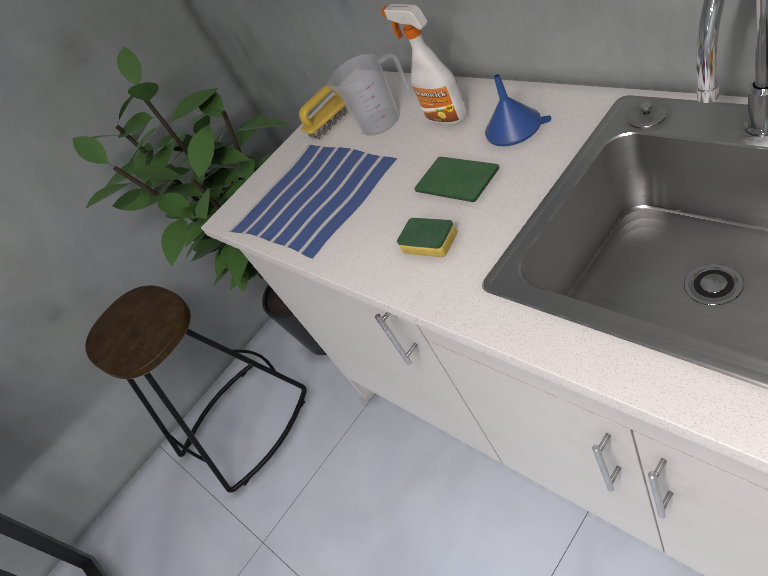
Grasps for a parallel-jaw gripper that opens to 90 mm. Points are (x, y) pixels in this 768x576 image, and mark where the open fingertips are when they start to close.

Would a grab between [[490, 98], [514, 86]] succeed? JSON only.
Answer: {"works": true}

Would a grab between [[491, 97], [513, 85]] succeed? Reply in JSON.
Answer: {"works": true}

